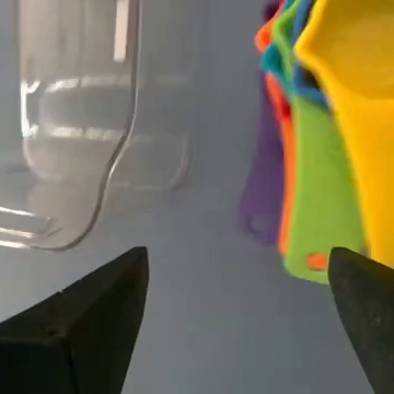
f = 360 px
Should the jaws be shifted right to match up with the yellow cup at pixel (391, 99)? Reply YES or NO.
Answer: YES
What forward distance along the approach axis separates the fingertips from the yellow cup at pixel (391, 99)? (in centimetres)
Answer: about 4.6 centimetres
